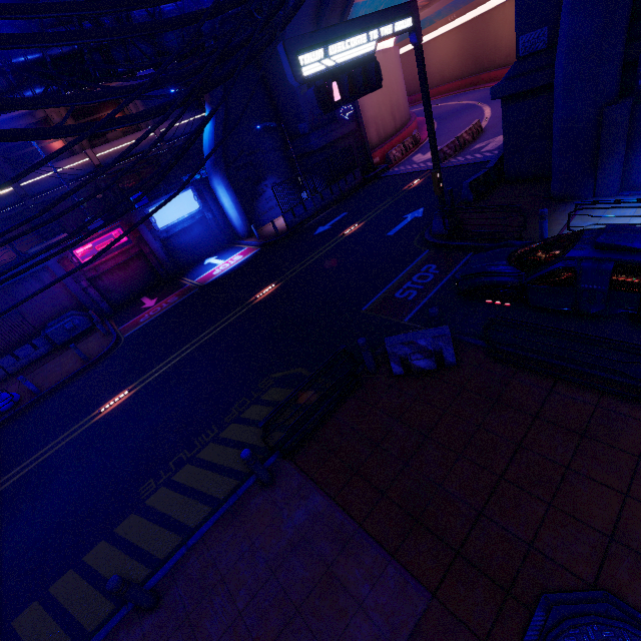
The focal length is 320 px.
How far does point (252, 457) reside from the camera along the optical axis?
634 cm

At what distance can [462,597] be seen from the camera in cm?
434

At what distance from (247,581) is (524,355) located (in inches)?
264

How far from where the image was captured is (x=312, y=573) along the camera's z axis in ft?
17.0

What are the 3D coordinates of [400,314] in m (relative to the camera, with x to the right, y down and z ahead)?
(2.51, -0.17, 10.11)

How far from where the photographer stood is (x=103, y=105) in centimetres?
2350

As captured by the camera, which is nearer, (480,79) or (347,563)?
(347,563)

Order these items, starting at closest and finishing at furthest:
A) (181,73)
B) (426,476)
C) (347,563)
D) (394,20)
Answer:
(181,73) < (347,563) < (426,476) < (394,20)

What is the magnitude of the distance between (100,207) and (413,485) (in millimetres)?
28968

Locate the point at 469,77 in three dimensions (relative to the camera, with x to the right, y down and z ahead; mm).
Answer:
(21738, -35499, 46844)

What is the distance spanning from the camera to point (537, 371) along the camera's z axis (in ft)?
21.6

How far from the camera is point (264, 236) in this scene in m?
22.3

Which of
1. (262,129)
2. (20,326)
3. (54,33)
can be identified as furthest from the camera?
(262,129)

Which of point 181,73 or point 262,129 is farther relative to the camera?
point 262,129

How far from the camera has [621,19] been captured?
873cm

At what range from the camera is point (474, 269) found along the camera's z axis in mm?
8594

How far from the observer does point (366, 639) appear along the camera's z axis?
14.3ft

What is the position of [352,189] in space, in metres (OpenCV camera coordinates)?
(2.36, -9.79, 24.00)

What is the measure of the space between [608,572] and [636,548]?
51 cm

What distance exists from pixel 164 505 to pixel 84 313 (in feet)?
54.7

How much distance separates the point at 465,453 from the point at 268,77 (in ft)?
84.4

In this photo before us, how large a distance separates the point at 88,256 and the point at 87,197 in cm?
2042

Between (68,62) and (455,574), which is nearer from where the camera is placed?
(455,574)
